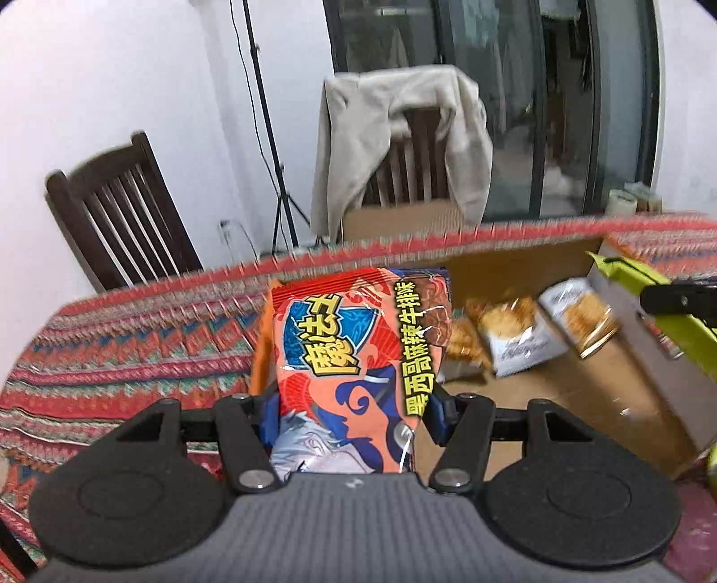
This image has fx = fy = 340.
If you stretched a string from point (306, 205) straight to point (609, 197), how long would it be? It comes to 182.2 cm.
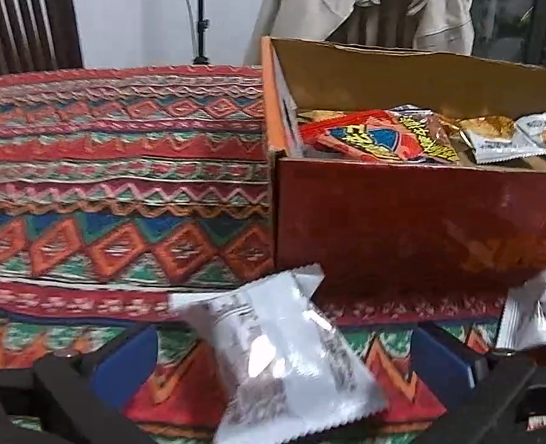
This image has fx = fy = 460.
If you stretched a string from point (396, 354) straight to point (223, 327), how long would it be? It comes to 7.4 cm.
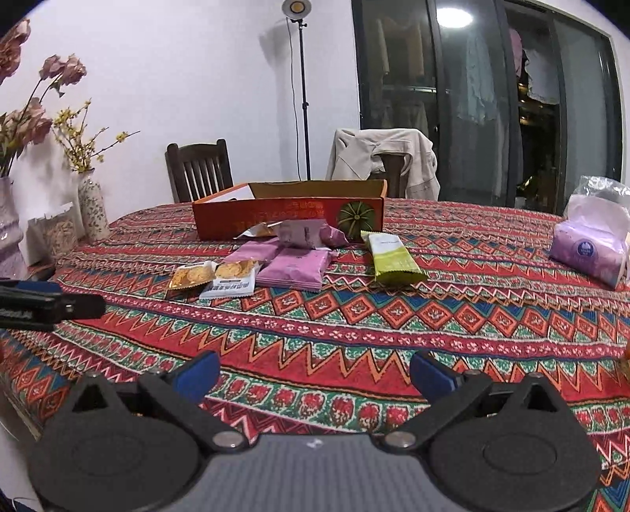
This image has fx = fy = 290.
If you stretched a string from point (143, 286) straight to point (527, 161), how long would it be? It comes to 390.0 cm.
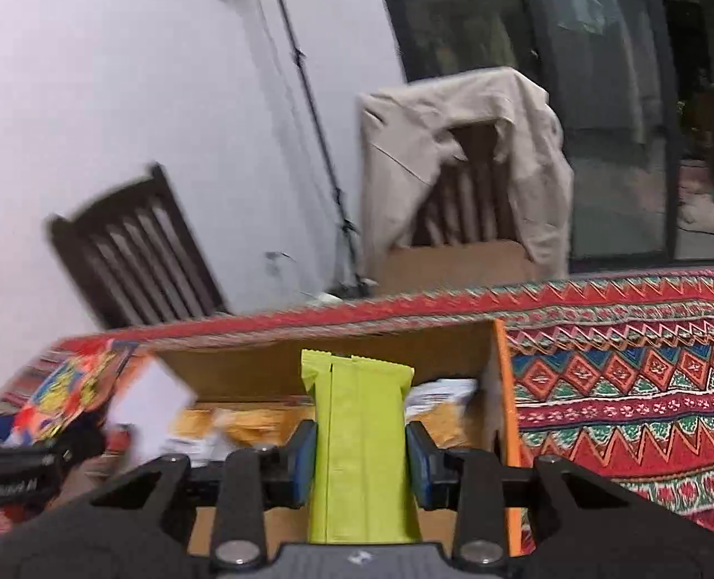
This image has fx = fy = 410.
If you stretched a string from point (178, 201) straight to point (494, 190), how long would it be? It comes to 83.0 cm.
